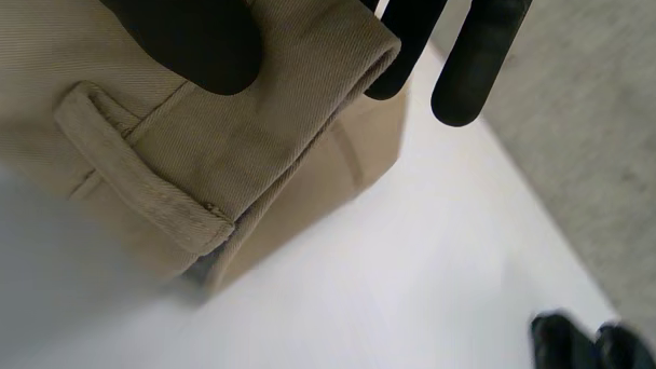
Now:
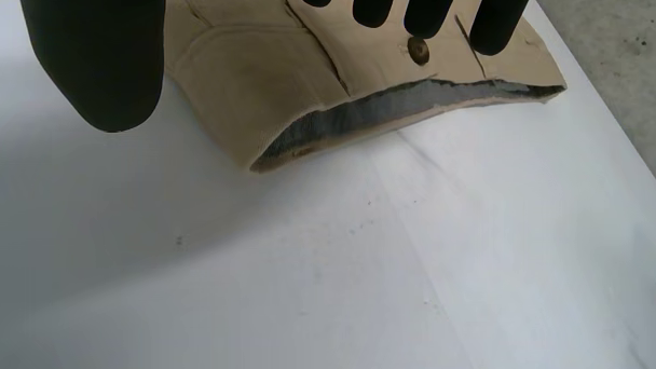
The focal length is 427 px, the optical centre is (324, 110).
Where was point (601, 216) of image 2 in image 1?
[468, 256]
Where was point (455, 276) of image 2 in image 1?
out of view
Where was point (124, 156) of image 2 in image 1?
out of view
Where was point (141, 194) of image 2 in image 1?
out of view
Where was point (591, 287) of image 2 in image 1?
[449, 356]
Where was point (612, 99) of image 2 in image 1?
[488, 114]
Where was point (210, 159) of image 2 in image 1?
out of view
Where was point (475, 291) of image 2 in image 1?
out of view
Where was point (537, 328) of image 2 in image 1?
out of view
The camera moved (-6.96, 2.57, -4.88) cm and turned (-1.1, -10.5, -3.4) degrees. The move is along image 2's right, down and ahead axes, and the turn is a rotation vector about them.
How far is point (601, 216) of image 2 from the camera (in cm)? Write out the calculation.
Match in image 1: (468, 256)
Lens distortion: small
With the camera's turn undone = (468, 256) rotated by (1.1, 10.5, 3.4) degrees = (551, 270)
Disparity in y = 270 − 216 = 54 px
Pixels from centre = 270 − 110 = 160 px
Depth = (focal length × move down − pixels from centre × move ahead) ÷ disparity = (427 × 2.57 − 160 × (-4.88)) ÷ 54 = (1097.39 − (-780.8)) ÷ 54 = 1878.19 ÷ 54 = 34.8 cm
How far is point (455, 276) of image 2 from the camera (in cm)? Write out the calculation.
Match in image 1: out of view, so can't triangulate
Estimated depth ≈ 20.5 cm
